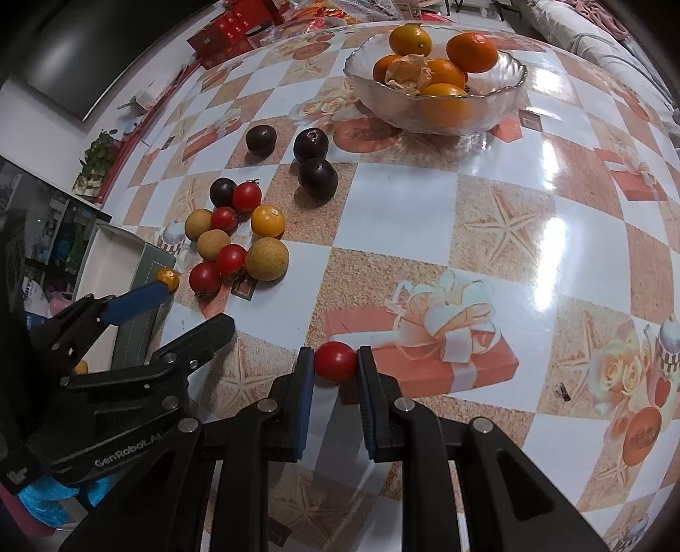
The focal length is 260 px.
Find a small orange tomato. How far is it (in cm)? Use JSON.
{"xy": [267, 221], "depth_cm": 15.3}
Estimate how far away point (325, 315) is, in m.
0.143
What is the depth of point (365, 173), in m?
0.158
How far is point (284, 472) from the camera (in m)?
0.126
